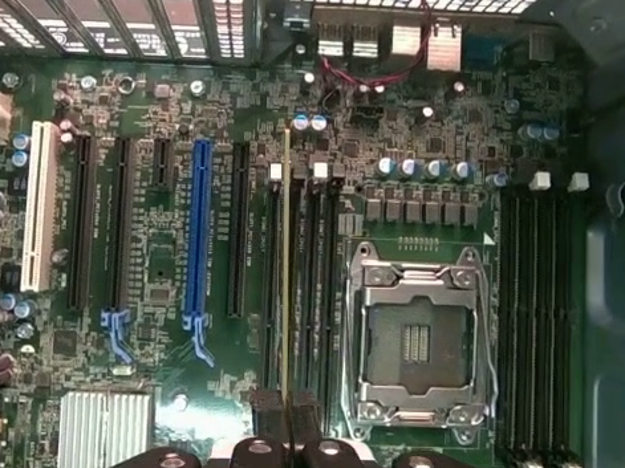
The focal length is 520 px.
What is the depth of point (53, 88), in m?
0.279
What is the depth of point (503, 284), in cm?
27.5
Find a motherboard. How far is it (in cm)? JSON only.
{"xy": [211, 235], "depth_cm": 27.5}
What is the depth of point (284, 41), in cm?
27.8
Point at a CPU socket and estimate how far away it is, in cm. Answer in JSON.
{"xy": [417, 367], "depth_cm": 27.0}
